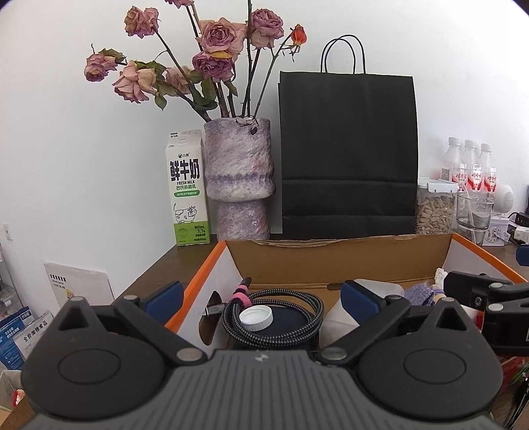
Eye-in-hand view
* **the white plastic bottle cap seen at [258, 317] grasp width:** 1.1 inches.
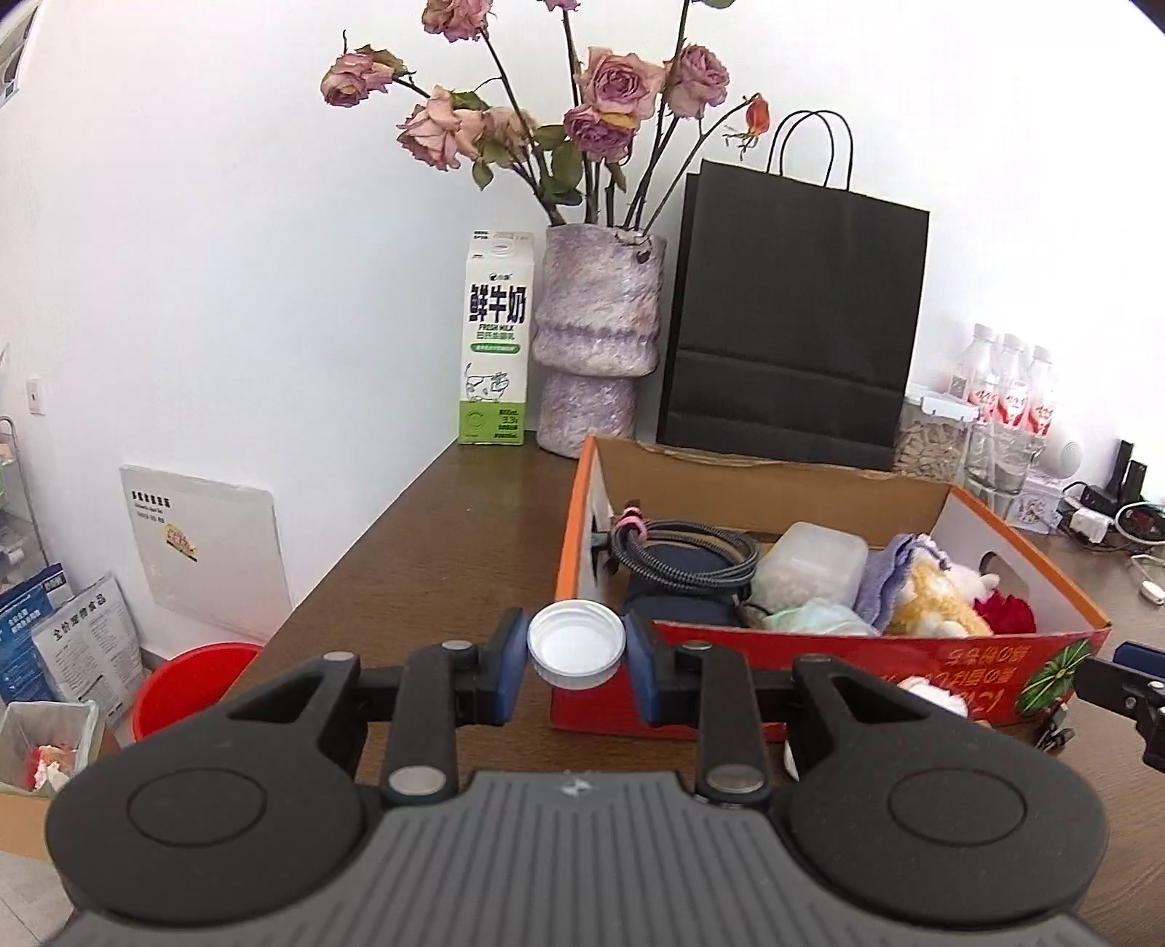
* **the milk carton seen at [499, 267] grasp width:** 2.7 inches.
